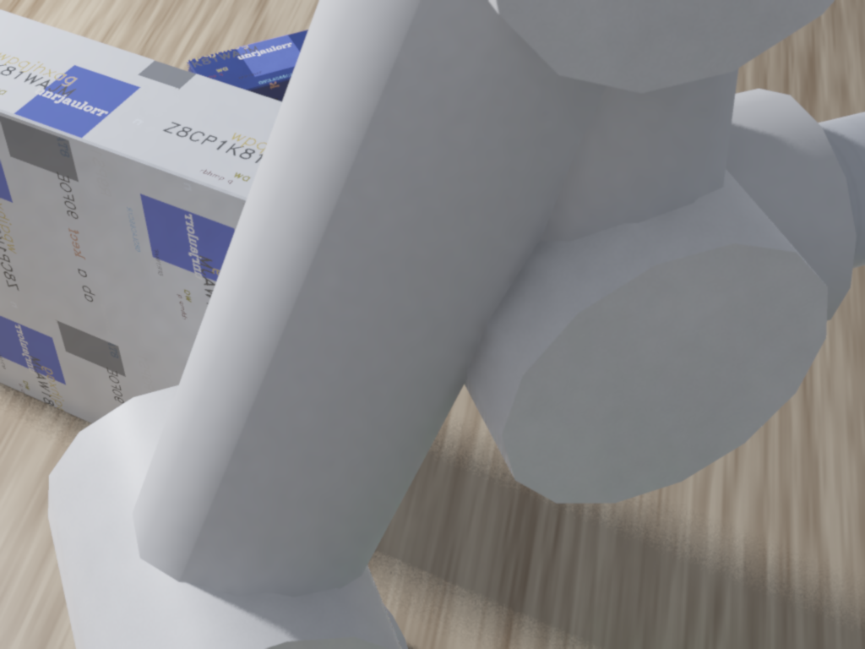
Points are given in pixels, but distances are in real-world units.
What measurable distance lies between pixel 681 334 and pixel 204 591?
6.43 inches

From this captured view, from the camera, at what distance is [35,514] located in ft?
1.95

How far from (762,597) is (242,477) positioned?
0.29m

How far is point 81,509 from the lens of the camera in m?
0.44

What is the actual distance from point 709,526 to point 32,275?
12.75 inches

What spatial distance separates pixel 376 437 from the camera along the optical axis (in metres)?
0.36

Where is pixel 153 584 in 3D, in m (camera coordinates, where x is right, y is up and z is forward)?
(-0.086, -0.080, 0.401)

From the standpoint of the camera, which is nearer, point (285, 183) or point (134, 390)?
point (285, 183)

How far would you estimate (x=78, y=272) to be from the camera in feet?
1.80

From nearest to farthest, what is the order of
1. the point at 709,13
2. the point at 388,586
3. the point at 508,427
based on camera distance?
1. the point at 709,13
2. the point at 508,427
3. the point at 388,586

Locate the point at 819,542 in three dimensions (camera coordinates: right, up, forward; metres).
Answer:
(0.176, -0.099, 0.588)

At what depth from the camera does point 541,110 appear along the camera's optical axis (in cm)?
29.7

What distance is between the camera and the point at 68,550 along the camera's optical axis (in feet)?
1.43

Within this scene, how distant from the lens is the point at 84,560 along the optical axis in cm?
42.7

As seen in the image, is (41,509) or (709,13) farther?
(41,509)

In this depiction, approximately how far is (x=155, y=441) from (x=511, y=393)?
0.15 metres

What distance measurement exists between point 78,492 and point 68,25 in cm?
52.4

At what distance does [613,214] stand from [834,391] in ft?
1.18

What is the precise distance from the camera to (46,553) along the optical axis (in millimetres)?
581

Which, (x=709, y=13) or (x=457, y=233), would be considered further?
(x=457, y=233)

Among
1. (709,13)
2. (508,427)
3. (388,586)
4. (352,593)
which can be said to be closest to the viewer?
(709,13)

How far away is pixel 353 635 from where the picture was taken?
1.295 feet

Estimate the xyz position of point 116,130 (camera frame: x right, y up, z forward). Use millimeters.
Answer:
(-120, 74, 492)
